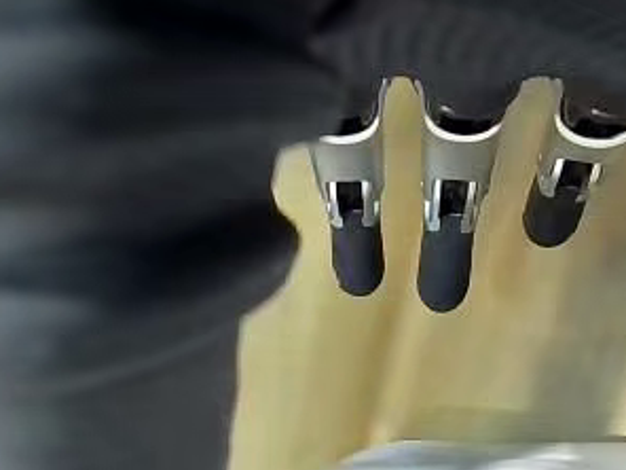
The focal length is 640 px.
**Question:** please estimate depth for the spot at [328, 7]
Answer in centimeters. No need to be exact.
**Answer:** 5 cm.

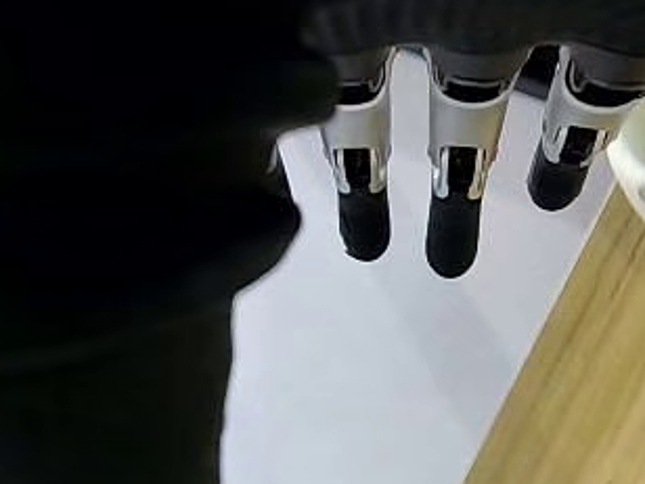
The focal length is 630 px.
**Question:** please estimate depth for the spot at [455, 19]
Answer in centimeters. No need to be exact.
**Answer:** 7 cm.

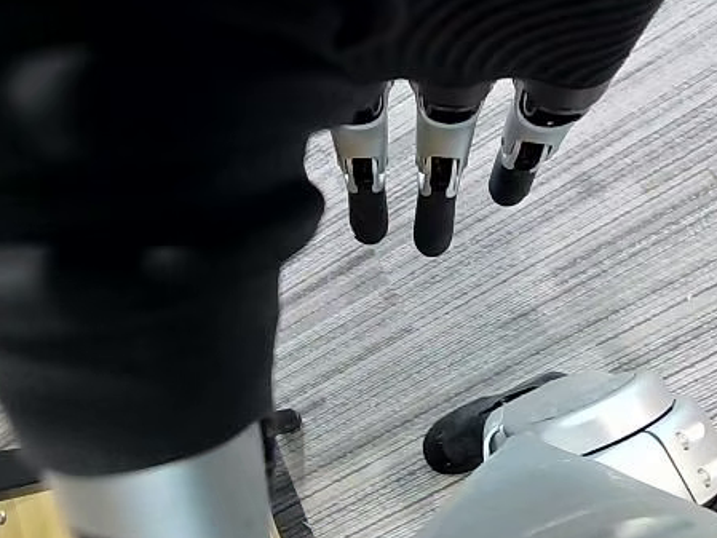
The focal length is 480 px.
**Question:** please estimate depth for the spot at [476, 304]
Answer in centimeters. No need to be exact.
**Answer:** 54 cm.

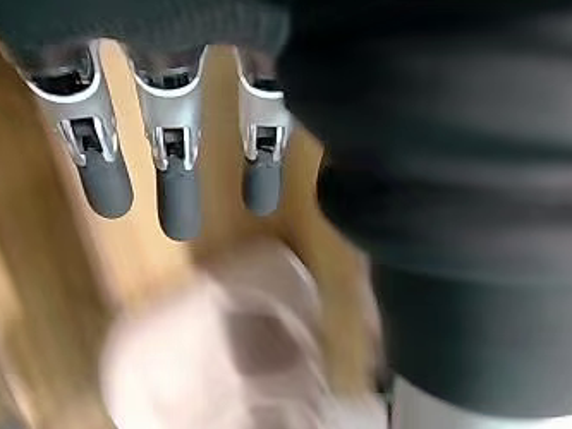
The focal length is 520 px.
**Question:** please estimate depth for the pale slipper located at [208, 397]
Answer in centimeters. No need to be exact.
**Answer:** 32 cm.

